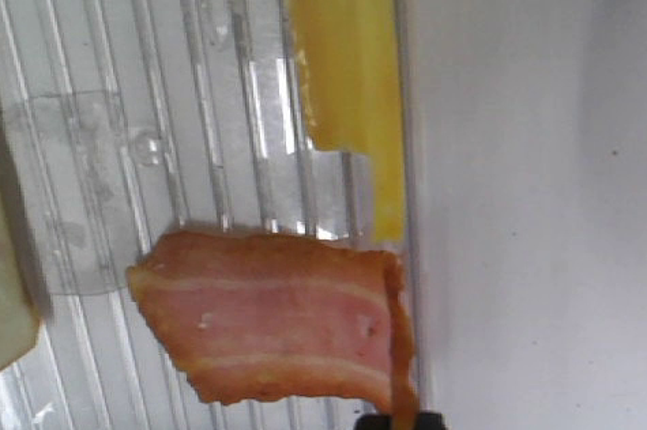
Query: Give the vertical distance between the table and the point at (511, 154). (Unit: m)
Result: Approx. 0.000 metres.
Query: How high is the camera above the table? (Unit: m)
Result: Approx. 0.170 metres.
